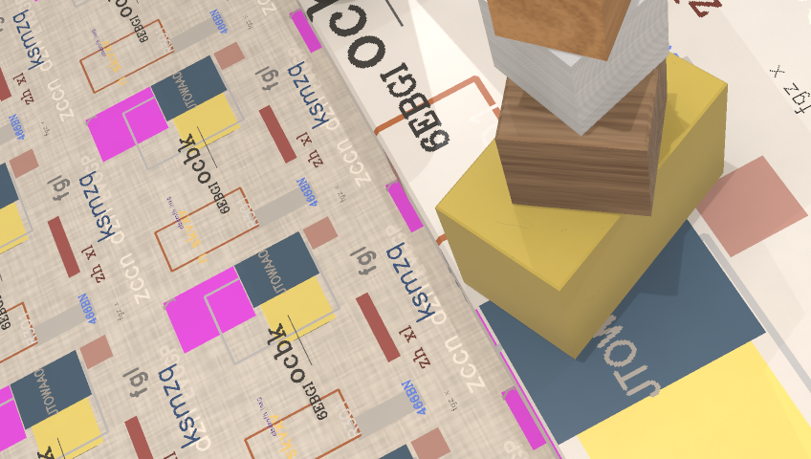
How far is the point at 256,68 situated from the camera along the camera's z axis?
1.40 meters

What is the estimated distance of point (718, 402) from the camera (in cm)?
50.1

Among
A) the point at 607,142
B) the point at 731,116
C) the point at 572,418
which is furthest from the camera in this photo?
the point at 731,116

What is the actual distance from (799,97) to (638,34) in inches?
7.00

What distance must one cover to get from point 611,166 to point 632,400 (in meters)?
0.12

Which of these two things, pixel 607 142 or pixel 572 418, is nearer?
pixel 607 142

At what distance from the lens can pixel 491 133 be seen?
0.57 metres

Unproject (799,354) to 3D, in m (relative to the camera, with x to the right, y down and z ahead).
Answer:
(0.156, 0.049, 0.503)

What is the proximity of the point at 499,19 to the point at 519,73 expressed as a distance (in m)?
0.04

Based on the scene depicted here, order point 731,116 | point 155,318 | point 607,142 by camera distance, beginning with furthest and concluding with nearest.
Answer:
point 155,318
point 731,116
point 607,142

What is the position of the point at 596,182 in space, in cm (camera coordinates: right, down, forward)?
(6.7, -1.7, 44.4)

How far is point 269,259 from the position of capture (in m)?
1.29

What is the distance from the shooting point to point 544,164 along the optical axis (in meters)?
0.44

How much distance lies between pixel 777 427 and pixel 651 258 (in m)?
0.09

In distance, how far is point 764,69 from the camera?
0.56 metres

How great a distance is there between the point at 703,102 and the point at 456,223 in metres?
0.10

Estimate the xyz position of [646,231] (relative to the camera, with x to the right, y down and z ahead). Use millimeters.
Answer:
(95, 1, 502)

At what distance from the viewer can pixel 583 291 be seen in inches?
18.86

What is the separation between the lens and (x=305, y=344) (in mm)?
1238

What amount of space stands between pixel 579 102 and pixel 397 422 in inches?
31.97

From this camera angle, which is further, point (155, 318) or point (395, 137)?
point (155, 318)

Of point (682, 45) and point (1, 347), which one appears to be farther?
point (1, 347)

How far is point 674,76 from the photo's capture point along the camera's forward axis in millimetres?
485
